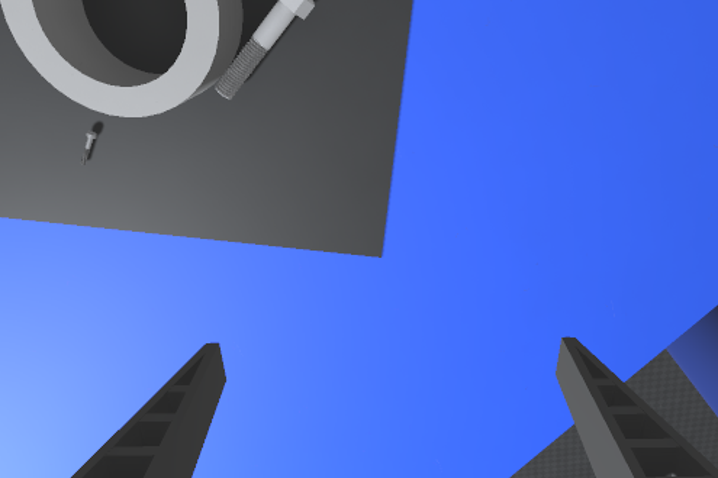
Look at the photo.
How far ahead, along the approach direction, is the surface at (x=211, y=255) from the gripper fingers?
(A) 23.1 centimetres
(B) 10.8 centimetres
-> (A) 23.1 centimetres
How far ahead, along the approach direction, is the bolt at (x=87, y=145) from the gripper fingers?
(A) 23.0 centimetres
(B) 48.5 centimetres
-> (A) 23.0 centimetres
How far ahead, along the approach direction, is the surface at (x=345, y=433) from the gripper fingers?
(A) 22.5 centimetres
(B) 51.3 centimetres
(C) 34.0 centimetres
-> (A) 22.5 centimetres
How far ahead, along the approach direction, is the roll of tape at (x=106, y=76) from the gripper fingers?
(A) 57.2 centimetres
(B) 28.4 centimetres
(C) 20.1 centimetres
(D) 40.3 centimetres
-> (C) 20.1 centimetres
How far ahead, along the approach direction, is the bolt at (x=261, y=44) from the gripper fingers?
(A) 12.3 centimetres
(B) 21.9 centimetres
(C) 6.9 centimetres
-> (B) 21.9 centimetres
How far ahead, along the approach direction, is the surface at (x=383, y=83) from the gripper fingers?
(A) 111.8 centimetres
(B) 39.2 centimetres
(C) 23.2 centimetres
(D) 66.2 centimetres
-> (C) 23.2 centimetres
